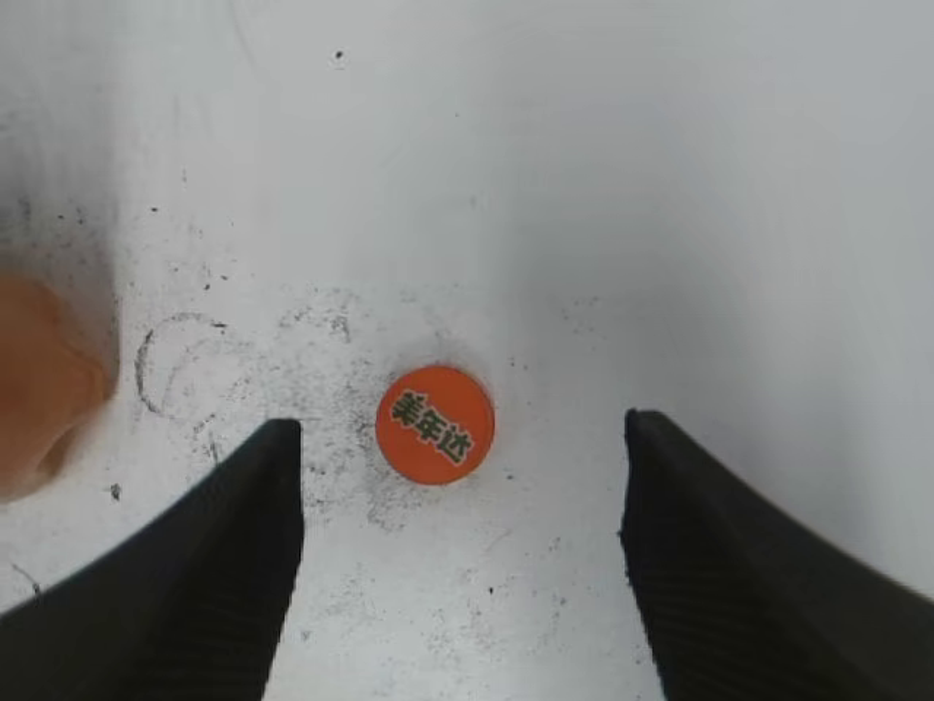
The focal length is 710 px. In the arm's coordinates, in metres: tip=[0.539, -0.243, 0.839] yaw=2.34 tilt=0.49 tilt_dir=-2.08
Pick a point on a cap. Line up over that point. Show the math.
Cap: at (435, 424)
Spot straight below the gripper: (493, 436)
Offset right in the picture: about -0.014 m
Offset up in the picture: about 0.003 m
Picture right, in the arm's axes = (cos(yaw), sin(yaw)) = (cos(2.34), sin(2.34)) = (-0.696, 0.718)
Picture up, in the arm's axes = (-sin(yaw), cos(yaw)) = (-0.718, -0.696)
Move = offset right * picture right + offset up * picture up = -0.014 * (-0.696, 0.718) + 0.003 * (-0.718, -0.696) = (0.008, -0.012) m
Target = tip + move = (0.539, -0.243) + (0.008, -0.012) = (0.547, -0.255) m
Length of the move = sqrt(0.008^2 + (-0.012)^2) = 0.014 m
Lined up already (within 0.02 m)? 0.014 < 0.02, so yes
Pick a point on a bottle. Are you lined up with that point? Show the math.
Bottle: at (44, 386)
Spot straight below the gripper: (493, 436)
Offset right in the picture: about -0.104 m
Offset up in the picture: about 0.013 m
Picture right, in the arm's axes = (cos(yaw), sin(yaw)) = (cos(2.34), sin(2.34)) = (-0.696, 0.718)
Picture up, in the arm's axes = (-sin(yaw), cos(yaw)) = (-0.718, -0.696)
Move = offset right * picture right + offset up * picture up = -0.104 * (-0.696, 0.718) + 0.013 * (-0.718, -0.696) = (0.063, -0.084) m
Target = tip + move = (0.539, -0.243) + (0.063, -0.084) = (0.602, -0.327) m
Length of the move = sqrt(0.063^2 + (-0.084)^2) = 0.105 m
Lined up (within 0.02 m)? 0.105 >= 0.02, so no
